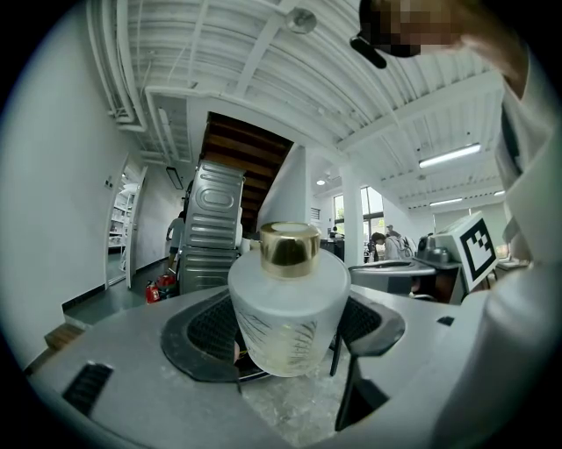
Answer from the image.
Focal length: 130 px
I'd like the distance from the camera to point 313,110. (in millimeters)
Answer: 1367 millimeters
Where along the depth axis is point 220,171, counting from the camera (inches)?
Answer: 47 inches
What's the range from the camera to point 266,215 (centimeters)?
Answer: 259 centimeters
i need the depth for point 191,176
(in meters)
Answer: 2.94 meters
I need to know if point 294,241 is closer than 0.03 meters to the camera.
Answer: No
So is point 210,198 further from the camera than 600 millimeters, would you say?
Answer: Yes
